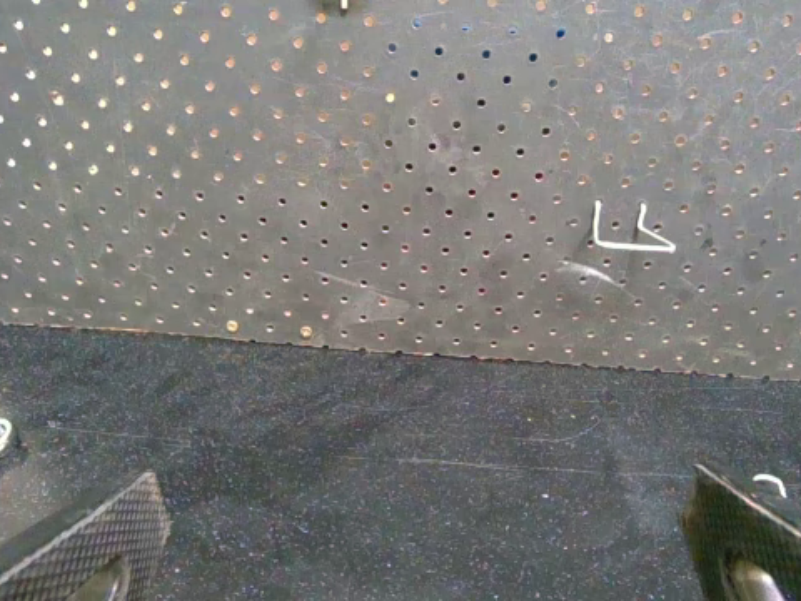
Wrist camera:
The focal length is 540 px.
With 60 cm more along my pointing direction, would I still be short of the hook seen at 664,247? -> no
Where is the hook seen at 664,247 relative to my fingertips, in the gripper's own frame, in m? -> 0.138 m right / 0.042 m down / 0.246 m forward
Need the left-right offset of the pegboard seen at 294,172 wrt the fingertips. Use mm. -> 87 mm left
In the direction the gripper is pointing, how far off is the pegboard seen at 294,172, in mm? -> ~253 mm
